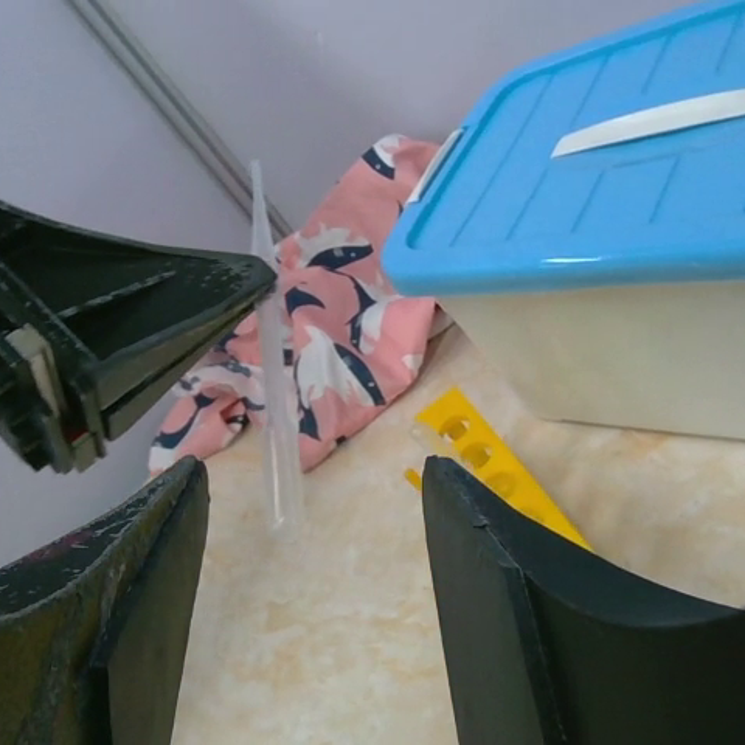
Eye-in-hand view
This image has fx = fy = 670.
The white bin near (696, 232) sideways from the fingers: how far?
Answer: right 16.7 cm
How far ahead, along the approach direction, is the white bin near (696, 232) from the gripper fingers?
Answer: 16.4 cm
